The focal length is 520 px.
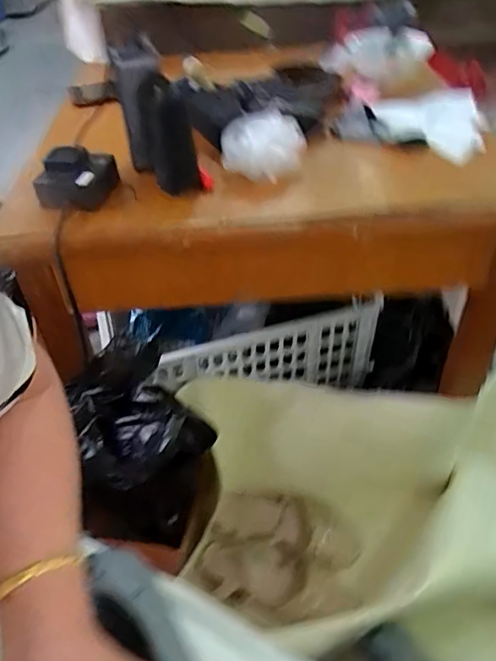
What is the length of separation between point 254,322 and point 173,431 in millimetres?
355

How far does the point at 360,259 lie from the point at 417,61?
0.468m

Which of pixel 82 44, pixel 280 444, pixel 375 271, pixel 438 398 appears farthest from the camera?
pixel 82 44

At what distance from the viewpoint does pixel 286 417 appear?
3.009ft

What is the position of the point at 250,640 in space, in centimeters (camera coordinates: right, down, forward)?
(0.2, 24.0, 39.8)

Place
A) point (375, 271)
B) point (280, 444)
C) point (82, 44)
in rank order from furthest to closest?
point (82, 44) > point (280, 444) > point (375, 271)

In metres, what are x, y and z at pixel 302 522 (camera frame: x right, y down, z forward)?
(0.088, 0.313, 0.838)

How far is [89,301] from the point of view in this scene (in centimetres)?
60.1

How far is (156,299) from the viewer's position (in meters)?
0.622

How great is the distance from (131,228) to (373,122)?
0.360 m

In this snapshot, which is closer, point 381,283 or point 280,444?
point 381,283

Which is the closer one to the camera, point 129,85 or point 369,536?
point 129,85

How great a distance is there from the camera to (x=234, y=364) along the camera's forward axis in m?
0.913

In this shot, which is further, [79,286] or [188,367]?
[188,367]

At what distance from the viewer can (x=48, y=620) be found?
1.000 ft

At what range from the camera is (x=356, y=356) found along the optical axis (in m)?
0.988

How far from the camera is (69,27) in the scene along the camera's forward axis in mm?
1025

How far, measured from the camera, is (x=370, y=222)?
1.769 ft

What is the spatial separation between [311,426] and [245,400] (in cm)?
12.6

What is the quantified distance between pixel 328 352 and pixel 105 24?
0.743 meters

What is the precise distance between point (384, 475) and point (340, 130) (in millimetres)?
548

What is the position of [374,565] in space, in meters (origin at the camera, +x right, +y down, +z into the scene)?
(0.204, 0.380, 0.832)

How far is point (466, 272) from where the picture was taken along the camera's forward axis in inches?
21.82
